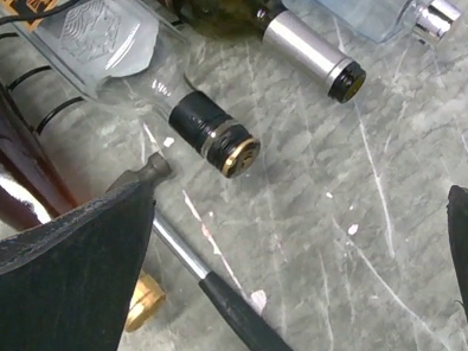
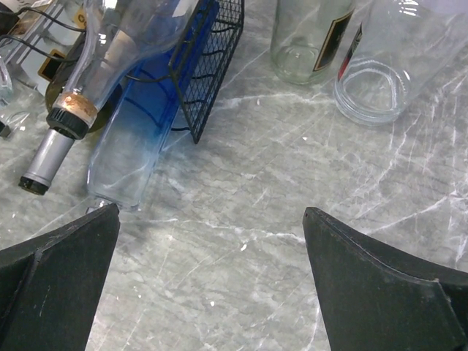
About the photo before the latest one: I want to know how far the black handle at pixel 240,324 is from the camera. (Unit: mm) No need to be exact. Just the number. 319
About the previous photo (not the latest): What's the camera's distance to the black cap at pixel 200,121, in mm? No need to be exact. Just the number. 298
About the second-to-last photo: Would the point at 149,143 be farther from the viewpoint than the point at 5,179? Yes.
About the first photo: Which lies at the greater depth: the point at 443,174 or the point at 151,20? point at 443,174
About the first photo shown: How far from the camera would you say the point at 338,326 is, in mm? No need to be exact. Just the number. 327
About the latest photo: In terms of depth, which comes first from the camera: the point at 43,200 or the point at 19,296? point at 19,296
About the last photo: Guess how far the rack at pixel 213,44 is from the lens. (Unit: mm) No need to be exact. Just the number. 439
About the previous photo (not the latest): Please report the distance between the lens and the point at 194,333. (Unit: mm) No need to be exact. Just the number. 330
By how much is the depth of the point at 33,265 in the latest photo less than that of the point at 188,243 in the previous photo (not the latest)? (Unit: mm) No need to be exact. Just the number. 267
